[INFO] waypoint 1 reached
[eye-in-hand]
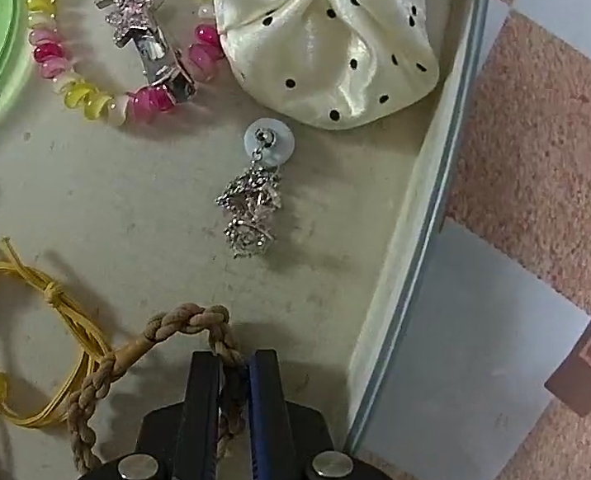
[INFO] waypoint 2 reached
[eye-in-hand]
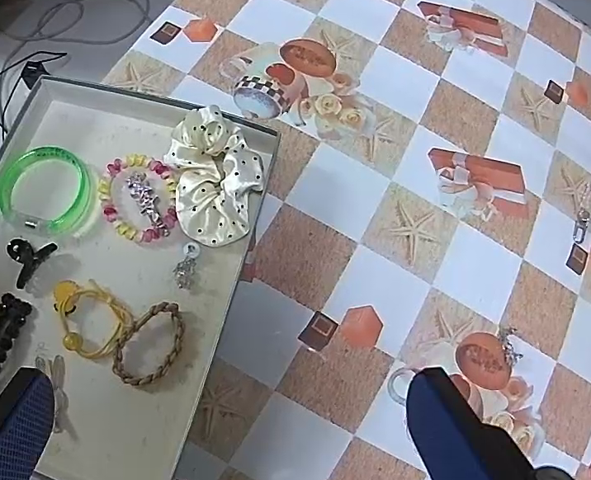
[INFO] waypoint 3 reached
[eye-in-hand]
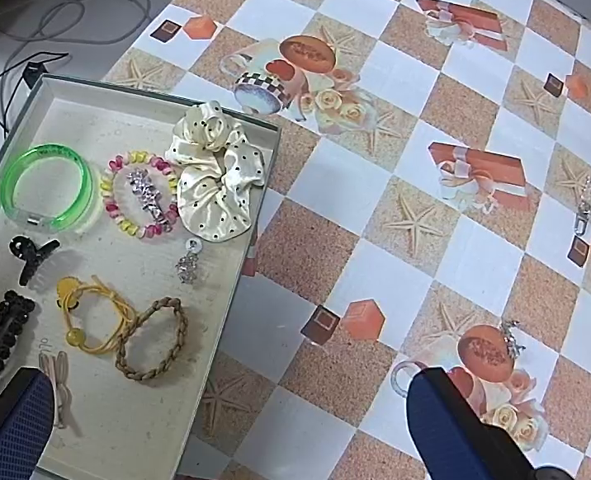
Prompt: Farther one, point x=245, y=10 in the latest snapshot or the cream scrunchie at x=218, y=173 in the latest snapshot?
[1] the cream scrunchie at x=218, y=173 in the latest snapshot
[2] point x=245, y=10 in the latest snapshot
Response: 2

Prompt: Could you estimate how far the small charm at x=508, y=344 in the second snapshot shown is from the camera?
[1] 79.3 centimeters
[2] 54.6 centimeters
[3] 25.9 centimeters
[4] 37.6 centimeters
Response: 4

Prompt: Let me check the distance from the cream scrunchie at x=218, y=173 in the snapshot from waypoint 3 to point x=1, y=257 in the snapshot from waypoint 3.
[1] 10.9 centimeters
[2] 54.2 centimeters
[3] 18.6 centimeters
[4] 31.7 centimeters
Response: 3

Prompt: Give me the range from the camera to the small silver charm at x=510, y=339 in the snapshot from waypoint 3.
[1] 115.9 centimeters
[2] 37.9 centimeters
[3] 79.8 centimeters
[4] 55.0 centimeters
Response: 2

